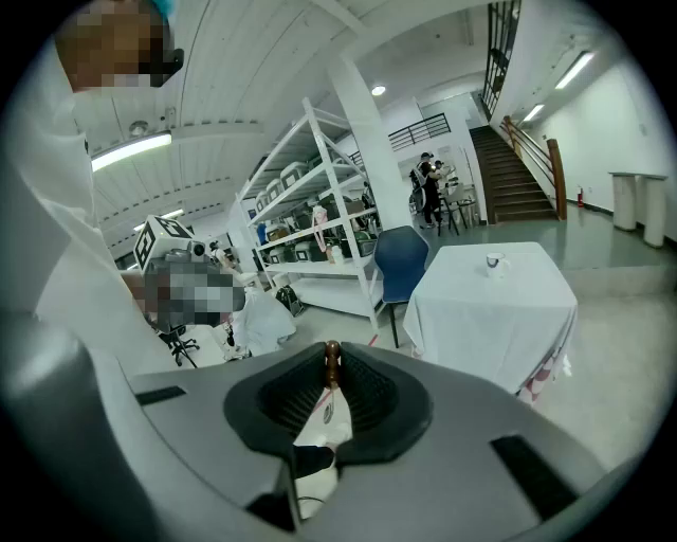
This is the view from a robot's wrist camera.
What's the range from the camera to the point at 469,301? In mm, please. 531 mm.
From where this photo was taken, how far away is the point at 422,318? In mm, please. 676 mm.
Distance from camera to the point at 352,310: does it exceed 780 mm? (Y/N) Y.
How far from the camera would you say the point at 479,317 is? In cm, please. 51.0 cm.
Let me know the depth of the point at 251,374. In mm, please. 65 mm.
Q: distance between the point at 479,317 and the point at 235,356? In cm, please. 174.3 cm.
